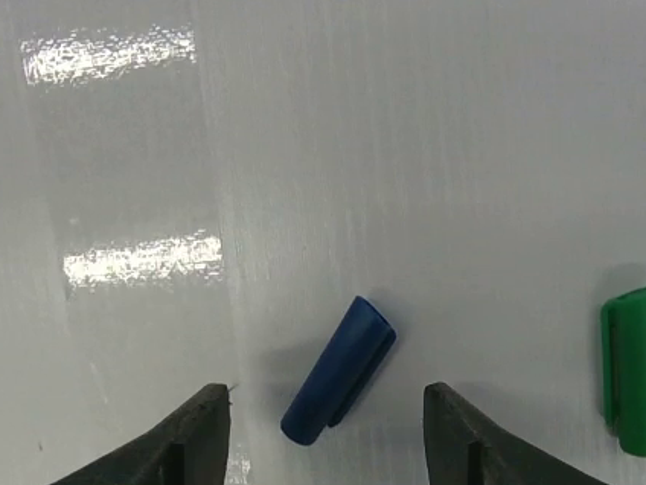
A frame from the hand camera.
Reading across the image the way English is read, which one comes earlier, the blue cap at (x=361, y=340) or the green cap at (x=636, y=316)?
the blue cap
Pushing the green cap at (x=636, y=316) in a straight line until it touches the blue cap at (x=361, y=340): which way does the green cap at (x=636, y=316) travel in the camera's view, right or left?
left
